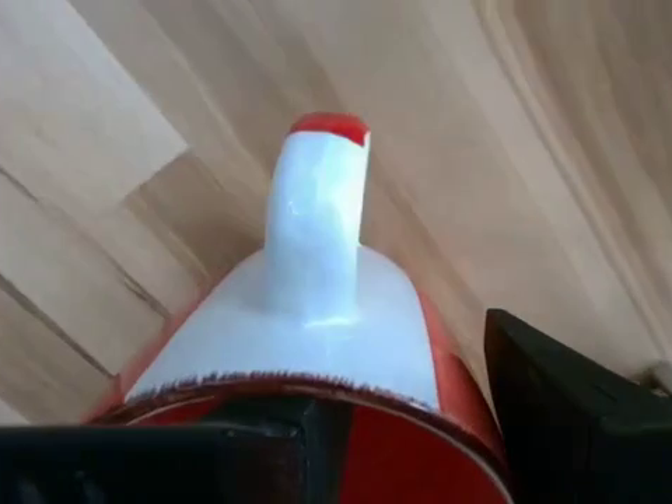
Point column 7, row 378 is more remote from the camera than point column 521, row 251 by 1.1 inches.
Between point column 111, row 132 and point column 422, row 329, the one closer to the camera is point column 422, row 329.
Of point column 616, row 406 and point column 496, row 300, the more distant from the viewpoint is point column 496, row 300.
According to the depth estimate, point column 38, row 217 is 6.7 inches from the camera.
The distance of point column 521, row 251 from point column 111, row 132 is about 5.9 inches.
